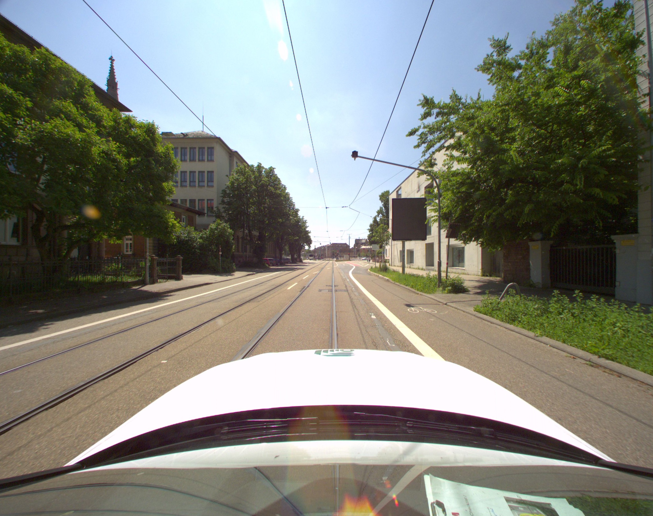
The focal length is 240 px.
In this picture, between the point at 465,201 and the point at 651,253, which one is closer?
the point at 651,253

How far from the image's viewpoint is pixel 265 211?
3748cm

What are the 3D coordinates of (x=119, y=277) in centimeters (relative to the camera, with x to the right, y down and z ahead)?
(-1253, 121, 1448)

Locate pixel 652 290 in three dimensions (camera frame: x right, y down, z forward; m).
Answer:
(8.71, 0.90, 6.62)

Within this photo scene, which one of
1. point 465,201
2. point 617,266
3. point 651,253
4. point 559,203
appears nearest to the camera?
point 651,253

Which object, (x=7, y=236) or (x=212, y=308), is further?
(x=7, y=236)

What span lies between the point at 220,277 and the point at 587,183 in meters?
21.9

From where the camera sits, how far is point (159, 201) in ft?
44.8

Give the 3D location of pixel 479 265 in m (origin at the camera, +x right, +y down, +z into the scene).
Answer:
(10.84, 0.63, 17.84)

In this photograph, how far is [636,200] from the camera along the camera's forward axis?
23.7ft

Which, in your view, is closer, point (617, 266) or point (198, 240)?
point (617, 266)

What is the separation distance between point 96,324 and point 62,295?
251 inches

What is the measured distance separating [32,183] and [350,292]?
37.9 ft

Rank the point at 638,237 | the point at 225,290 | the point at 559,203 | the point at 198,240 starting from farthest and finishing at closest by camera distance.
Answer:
1. the point at 198,240
2. the point at 225,290
3. the point at 559,203
4. the point at 638,237

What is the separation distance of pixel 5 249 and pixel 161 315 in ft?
45.1

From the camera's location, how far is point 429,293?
10.6 m

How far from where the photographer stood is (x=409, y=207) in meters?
17.9

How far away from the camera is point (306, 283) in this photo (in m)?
15.0

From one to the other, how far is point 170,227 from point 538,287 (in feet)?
57.5

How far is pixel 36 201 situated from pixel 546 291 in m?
18.3

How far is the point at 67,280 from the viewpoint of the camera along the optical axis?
11952mm

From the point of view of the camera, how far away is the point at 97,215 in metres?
10.3

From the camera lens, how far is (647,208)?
6910 millimetres
